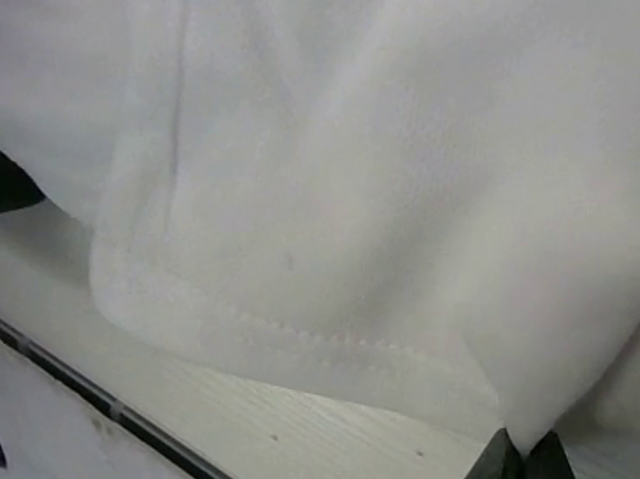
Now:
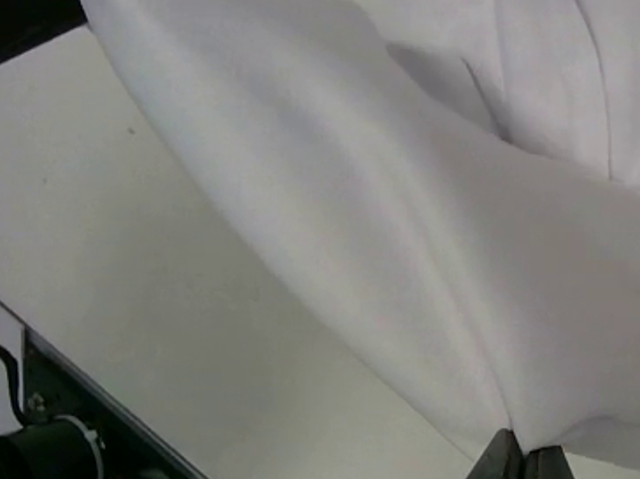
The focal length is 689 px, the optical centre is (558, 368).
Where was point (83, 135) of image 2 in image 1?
out of view
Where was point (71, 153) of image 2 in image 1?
out of view
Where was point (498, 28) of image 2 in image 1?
out of view
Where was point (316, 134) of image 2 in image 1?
out of view
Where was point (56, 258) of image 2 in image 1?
out of view
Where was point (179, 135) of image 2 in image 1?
out of view
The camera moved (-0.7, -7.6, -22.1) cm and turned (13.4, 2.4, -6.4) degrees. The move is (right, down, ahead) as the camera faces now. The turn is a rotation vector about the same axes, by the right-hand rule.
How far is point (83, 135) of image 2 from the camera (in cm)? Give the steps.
Same point in image 1: out of view, so can't triangulate
Estimated depth: about 46.6 cm
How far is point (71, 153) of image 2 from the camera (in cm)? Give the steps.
Same point in image 1: out of view, so can't triangulate
Estimated depth: about 47.8 cm
